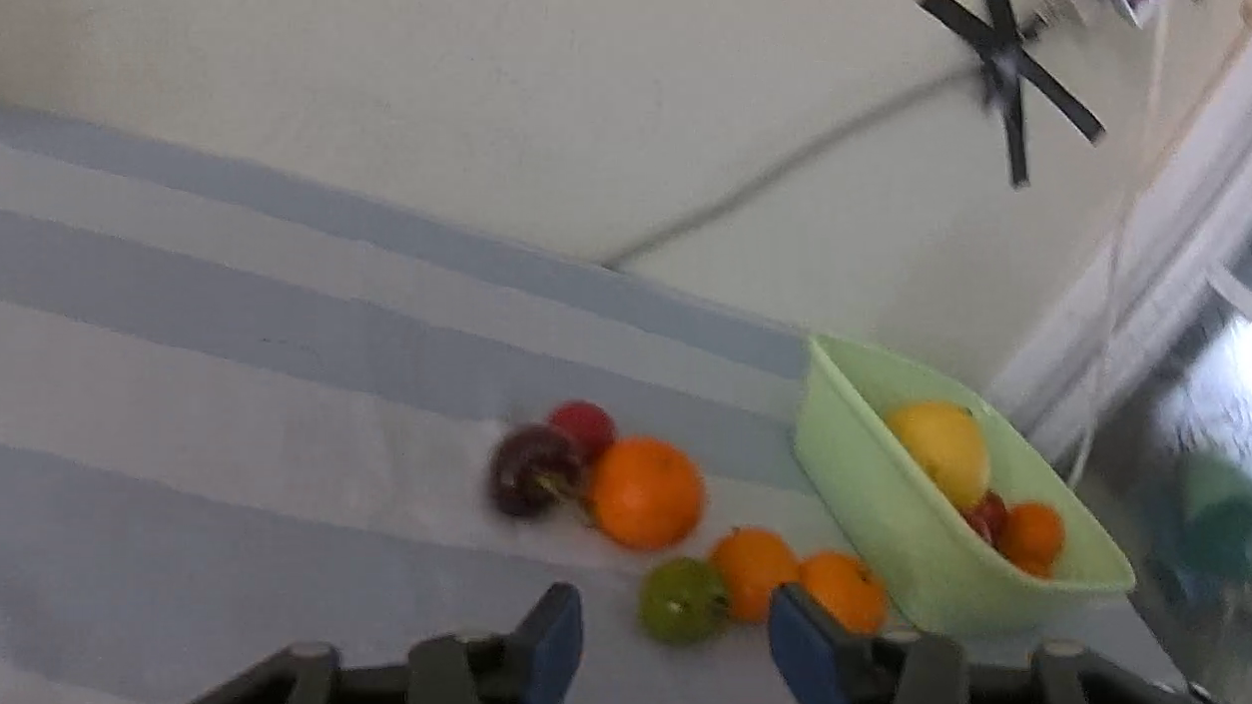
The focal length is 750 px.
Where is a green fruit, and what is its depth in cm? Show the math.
Position in the image: (684, 602)
Edge pixels: (637, 617), (726, 587)
Apparent span = √((726 - 637)² + (617 - 587)²) = 94 px
Real span ≈ 2.7 cm
Depth = focal length × real span / apparent span = 750 × 2.7 / 94 = 21.5 cm
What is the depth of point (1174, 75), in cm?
49.3
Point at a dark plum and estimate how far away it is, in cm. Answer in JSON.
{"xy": [531, 468], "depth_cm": 21.6}
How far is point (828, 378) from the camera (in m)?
0.331
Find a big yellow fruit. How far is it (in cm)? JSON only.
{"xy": [941, 448], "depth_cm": 33.2}
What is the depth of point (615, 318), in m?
0.387
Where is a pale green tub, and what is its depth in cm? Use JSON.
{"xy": [868, 473], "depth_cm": 30.8}
